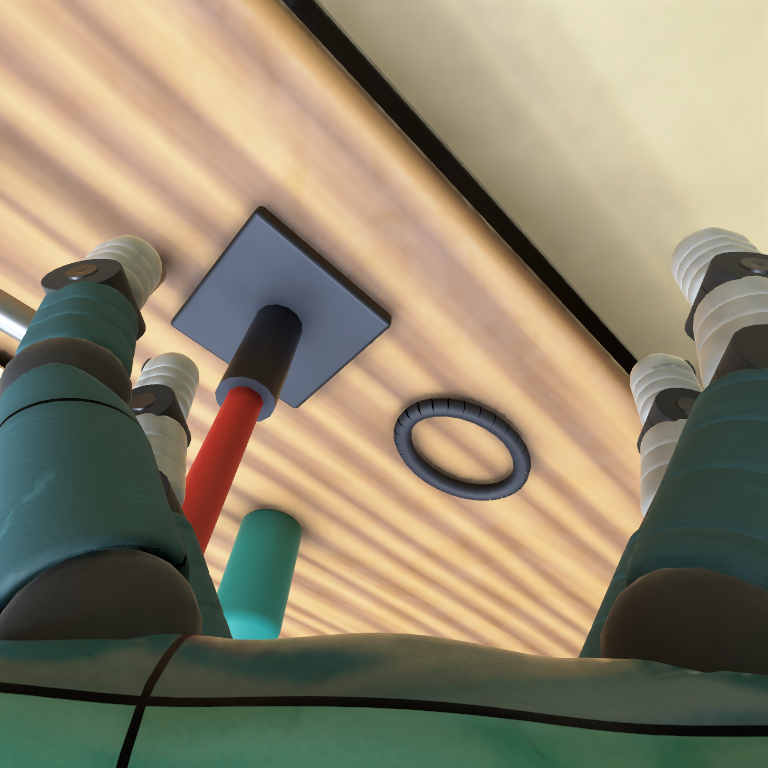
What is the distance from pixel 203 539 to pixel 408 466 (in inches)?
9.96

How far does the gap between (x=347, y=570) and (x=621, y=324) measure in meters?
1.079

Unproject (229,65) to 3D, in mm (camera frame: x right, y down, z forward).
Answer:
(-86, -177, 264)

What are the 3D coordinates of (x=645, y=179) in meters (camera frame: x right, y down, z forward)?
(0.591, -0.462, 1.073)

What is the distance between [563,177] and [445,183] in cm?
92.4

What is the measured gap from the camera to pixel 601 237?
116.0 centimetres

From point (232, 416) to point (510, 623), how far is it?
551 mm

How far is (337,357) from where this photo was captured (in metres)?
0.364

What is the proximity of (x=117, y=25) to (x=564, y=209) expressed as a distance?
1.062 metres

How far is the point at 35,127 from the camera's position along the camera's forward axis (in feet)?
0.949

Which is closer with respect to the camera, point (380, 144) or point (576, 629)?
point (380, 144)

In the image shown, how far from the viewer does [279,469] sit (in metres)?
0.472

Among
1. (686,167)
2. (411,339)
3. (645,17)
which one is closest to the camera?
(411,339)

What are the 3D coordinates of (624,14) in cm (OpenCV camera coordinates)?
(45.4, -69.8, 89.7)

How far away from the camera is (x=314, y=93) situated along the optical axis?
27.0 centimetres

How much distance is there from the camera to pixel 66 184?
1.016 feet

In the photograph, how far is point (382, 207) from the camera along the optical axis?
1.007ft

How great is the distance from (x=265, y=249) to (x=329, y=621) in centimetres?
55.0

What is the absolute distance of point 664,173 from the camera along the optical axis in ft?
3.488

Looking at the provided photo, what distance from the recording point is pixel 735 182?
1066 mm

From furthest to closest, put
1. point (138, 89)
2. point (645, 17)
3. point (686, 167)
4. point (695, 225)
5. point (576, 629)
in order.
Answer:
point (695, 225) → point (686, 167) → point (645, 17) → point (576, 629) → point (138, 89)

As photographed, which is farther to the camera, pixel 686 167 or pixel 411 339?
pixel 686 167

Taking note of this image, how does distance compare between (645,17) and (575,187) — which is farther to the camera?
(575,187)
